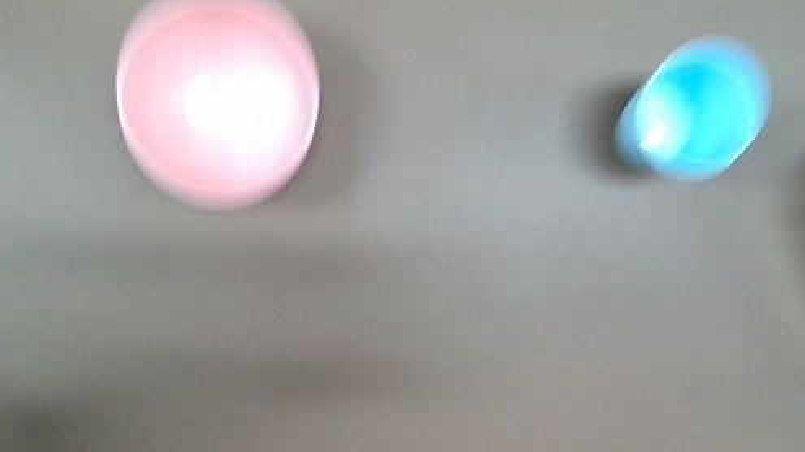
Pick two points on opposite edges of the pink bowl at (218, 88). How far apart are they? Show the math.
True size ≈ 13.8 cm
Edge pixels: (117, 94), (317, 94)
Size in pixels = 317 − 117 = 200 px
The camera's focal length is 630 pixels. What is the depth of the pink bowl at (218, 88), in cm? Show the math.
Distance = focal length × true size ÷ size in pixels = 630 × 13.8 ÷ 200 = 43.5 cm
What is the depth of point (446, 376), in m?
0.505
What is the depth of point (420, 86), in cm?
46.9
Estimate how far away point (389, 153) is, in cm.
47.7
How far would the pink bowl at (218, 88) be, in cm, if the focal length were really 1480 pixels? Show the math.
Distance = focal length × true size ÷ size in pixels = 1480 × 13.8 ÷ 200 = 102.1 cm
